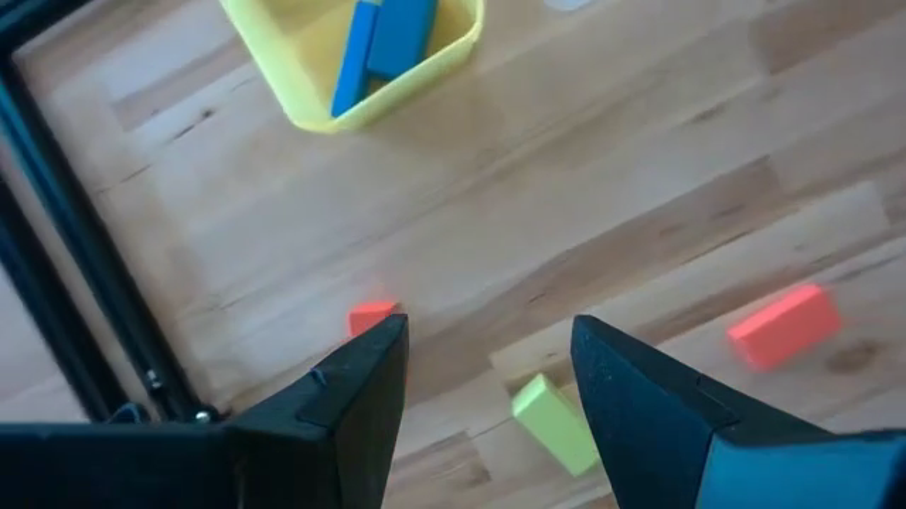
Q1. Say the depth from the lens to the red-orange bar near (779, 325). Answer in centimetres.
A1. 30 centimetres

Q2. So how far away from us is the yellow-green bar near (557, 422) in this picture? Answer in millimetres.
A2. 313 millimetres

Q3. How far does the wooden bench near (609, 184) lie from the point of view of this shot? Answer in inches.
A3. 12 inches

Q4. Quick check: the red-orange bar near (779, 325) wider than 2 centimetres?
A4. yep

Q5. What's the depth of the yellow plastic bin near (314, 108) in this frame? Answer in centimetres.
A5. 32 centimetres

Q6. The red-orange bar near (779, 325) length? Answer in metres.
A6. 0.06 metres

